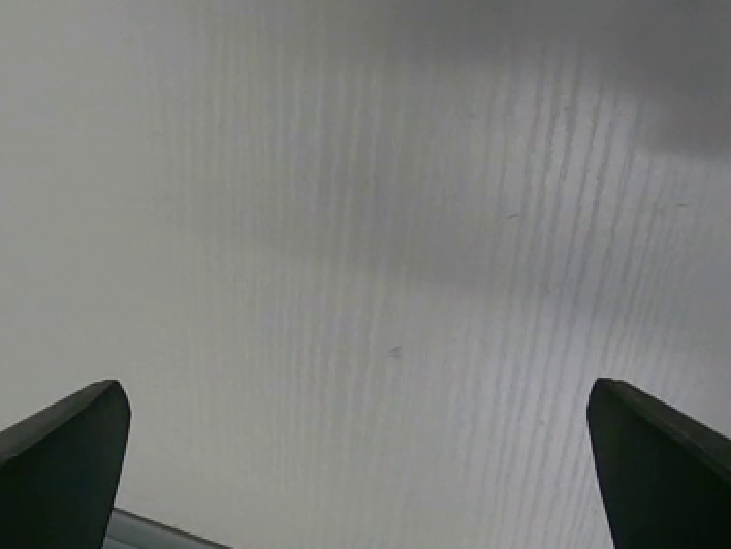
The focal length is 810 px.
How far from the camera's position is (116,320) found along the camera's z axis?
0.932ft

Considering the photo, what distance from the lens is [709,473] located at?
3.88 inches

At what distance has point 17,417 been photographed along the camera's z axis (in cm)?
33.4

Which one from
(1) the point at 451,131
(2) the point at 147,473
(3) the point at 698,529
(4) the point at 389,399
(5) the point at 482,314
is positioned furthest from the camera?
(2) the point at 147,473

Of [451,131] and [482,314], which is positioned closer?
[451,131]

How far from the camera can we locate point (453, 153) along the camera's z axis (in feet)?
0.686

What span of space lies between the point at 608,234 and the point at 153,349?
0.532ft

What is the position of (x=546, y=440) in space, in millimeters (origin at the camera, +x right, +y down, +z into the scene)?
(55, 51, 244)

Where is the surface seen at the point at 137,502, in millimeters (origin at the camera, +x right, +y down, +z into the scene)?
(-96, 96, 335)

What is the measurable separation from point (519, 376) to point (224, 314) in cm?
9.7

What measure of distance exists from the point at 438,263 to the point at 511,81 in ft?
0.182

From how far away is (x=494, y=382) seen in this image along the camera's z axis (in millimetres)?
240

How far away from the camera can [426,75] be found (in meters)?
0.201

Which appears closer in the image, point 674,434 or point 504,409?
point 674,434

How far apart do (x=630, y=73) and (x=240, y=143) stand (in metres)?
0.106

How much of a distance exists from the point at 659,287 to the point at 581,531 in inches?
3.69

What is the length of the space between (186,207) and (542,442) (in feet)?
0.428

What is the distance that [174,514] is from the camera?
12.98 inches

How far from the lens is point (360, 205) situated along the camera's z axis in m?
0.226

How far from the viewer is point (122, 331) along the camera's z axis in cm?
28.5

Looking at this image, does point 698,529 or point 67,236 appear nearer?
point 698,529

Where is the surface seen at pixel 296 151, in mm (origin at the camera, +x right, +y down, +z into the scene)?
(-19, -34, 225)

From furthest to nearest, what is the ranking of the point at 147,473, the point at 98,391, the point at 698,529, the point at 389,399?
the point at 147,473 > the point at 389,399 > the point at 98,391 > the point at 698,529
